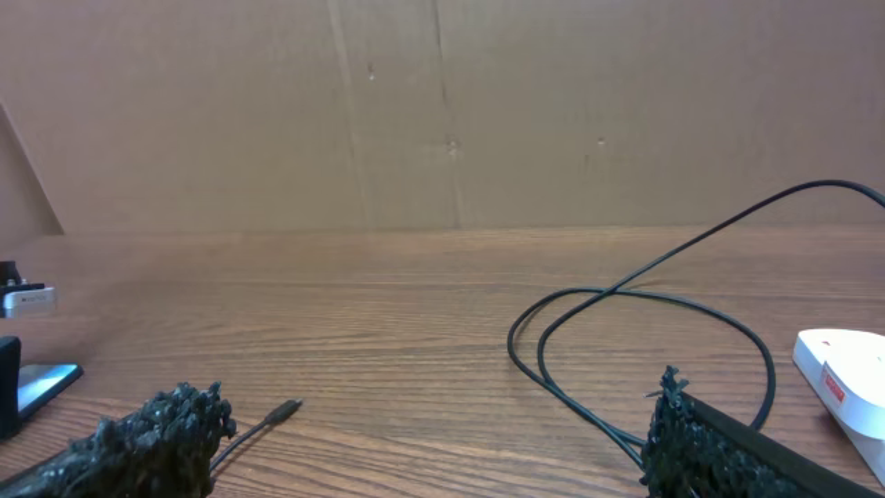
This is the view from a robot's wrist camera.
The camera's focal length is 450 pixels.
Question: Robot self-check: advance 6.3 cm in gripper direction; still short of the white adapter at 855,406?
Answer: yes

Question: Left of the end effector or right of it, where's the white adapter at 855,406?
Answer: right

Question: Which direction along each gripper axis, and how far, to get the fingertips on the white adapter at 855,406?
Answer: right by 23.8 cm / down by 11.7 cm / forward by 12.4 cm

